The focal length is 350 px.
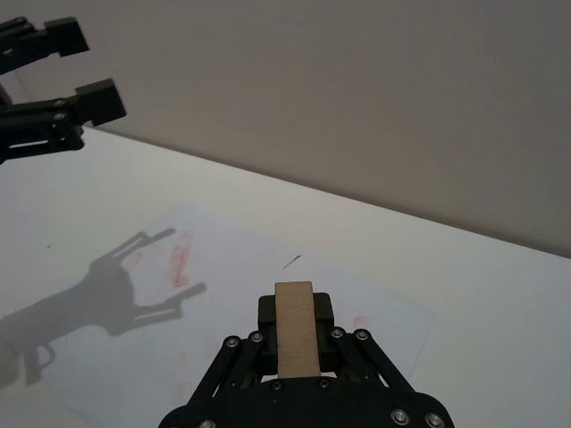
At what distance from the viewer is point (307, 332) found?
144mm

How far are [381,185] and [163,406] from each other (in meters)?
0.283

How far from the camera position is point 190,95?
1.413 feet

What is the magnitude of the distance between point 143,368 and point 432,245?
273mm

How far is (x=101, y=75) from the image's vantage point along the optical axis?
484 millimetres

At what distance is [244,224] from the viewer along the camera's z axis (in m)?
0.366

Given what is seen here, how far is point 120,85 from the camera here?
0.479 metres

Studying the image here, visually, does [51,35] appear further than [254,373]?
Yes

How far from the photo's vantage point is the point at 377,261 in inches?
12.72

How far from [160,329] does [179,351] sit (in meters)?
0.027

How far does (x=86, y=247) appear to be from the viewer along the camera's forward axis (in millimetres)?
356

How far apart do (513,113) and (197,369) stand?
0.318m

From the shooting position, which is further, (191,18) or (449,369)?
(191,18)

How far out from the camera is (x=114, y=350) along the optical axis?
0.919 feet

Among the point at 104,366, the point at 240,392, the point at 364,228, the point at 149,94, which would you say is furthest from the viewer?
the point at 149,94

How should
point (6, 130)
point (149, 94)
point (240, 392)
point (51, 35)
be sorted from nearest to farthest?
point (240, 392), point (6, 130), point (51, 35), point (149, 94)

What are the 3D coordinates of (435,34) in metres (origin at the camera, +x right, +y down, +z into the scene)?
(0.116, -0.139, 0.269)

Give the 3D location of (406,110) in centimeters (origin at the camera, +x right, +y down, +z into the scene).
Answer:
(10.9, -9.4, 31.5)

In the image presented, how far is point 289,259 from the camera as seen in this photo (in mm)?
330

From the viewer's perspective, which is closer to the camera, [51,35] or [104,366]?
[51,35]

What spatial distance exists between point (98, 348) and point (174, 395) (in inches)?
3.09

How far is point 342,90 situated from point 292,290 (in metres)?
0.238

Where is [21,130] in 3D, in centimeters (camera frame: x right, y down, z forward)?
(-13.3, -4.3, 17.7)
